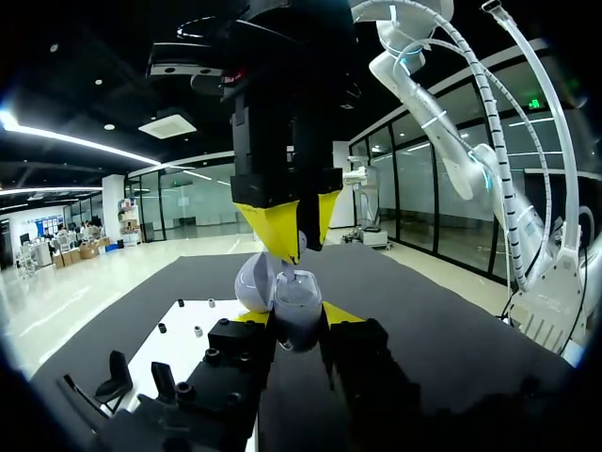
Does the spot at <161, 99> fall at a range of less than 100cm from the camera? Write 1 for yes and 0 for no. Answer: 0
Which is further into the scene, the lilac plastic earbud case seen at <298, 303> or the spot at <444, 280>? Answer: spot at <444, 280>
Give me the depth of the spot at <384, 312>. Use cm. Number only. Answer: 26.0
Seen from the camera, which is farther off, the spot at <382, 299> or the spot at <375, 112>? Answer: spot at <375, 112>
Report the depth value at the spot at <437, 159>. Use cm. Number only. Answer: 217.5
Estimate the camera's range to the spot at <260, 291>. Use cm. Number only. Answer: 10.3
